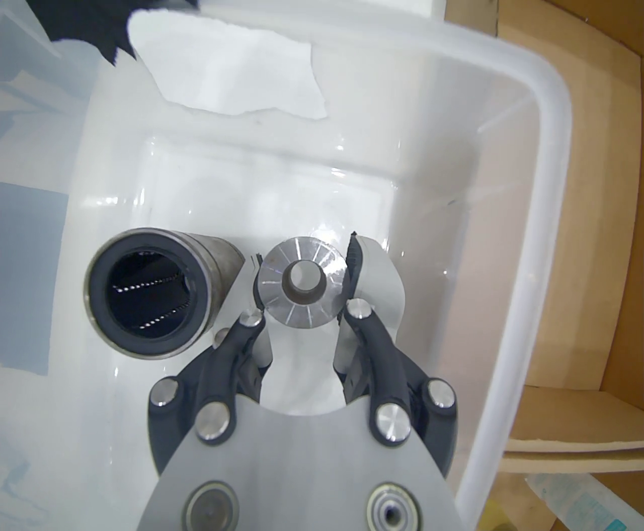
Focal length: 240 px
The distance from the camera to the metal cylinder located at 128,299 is 9.6 centimeters.
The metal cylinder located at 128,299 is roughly 5.1 centimeters across.
